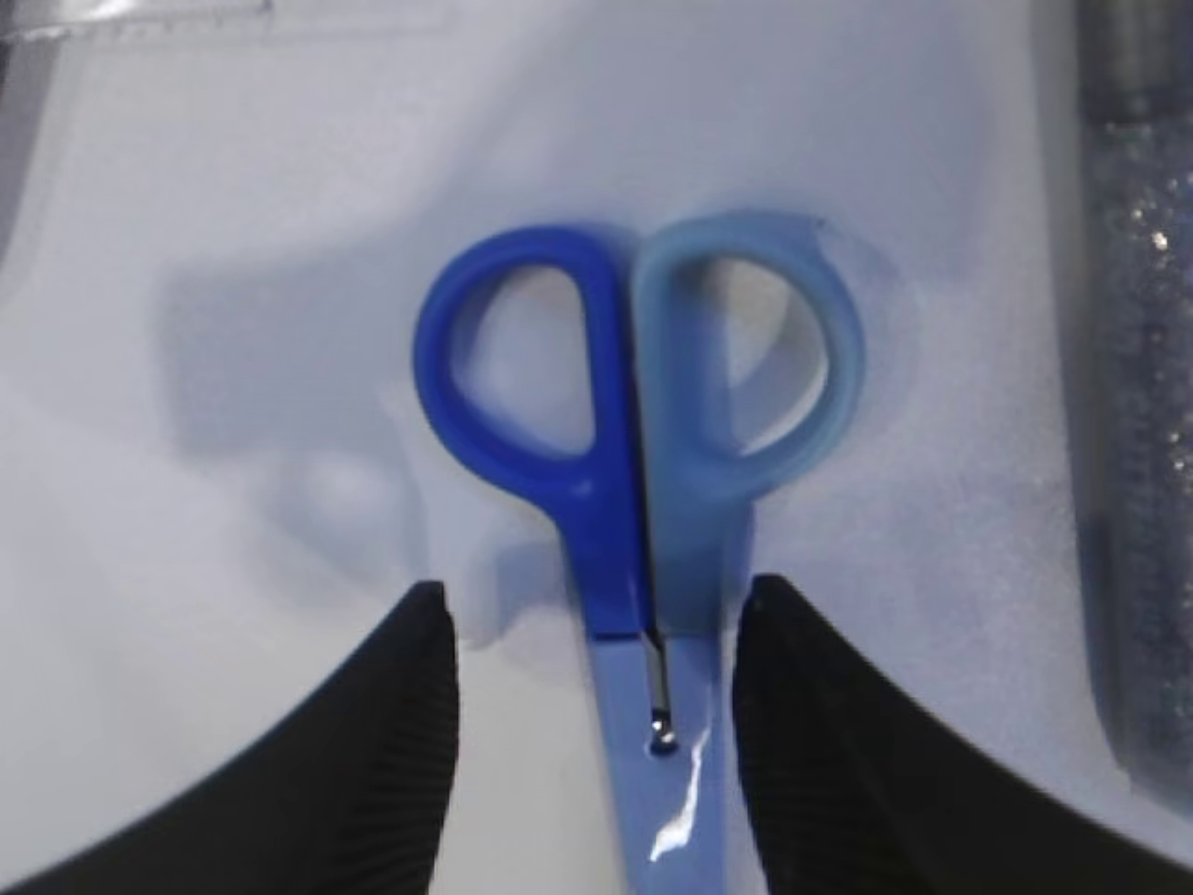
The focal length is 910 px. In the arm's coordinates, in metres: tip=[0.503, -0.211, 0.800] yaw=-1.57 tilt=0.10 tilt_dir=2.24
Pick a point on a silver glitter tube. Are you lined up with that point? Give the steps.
Silver glitter tube: pixel (1138, 371)
Going straight down, the gripper lands at: (591, 603)
Error right in the picture: about 0.059 m
Error up in the picture: about 0.036 m
Picture right, in the arm's axes = (cos(yaw), sin(yaw)) = (cos(-1.57), sin(-1.57)) = (0.001, -1.000)
Picture up, in the arm's axes = (-sin(yaw), cos(yaw)) = (1.000, 0.001)
Move = error right * picture right + error up * picture up = 0.059 * (0.001, -1.000) + 0.036 * (1.000, 0.001) = (0.036, -0.059) m
Goal = tip + move = (0.503, -0.211) + (0.036, -0.059) = (0.539, -0.270) m
Length of the move = sqrt(0.036^2 + (-0.059)^2) = 0.069 m
Lined up (within 0.02 m)? 0.069 >= 0.02, so no
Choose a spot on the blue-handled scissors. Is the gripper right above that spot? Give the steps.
Blue-handled scissors: pixel (636, 440)
Going straight down, the gripper lands at: (591, 603)
Error right in the picture: about 0.005 m
Error up in the picture: about 0.023 m
Picture right, in the arm's axes = (cos(yaw), sin(yaw)) = (cos(-1.57), sin(-1.57)) = (0.001, -1.000)
Picture up, in the arm's axes = (-sin(yaw), cos(yaw)) = (1.000, 0.001)
Move = error right * picture right + error up * picture up = 0.005 * (0.001, -1.000) + 0.023 * (1.000, 0.001) = (0.023, -0.005) m
Goal = tip + move = (0.503, -0.211) + (0.023, -0.005) = (0.526, -0.216) m
Length of the move = sqrt(0.023^2 + (-0.005)^2) = 0.024 m
Lined up (within 0.02 m)? 0.024 >= 0.02, so no
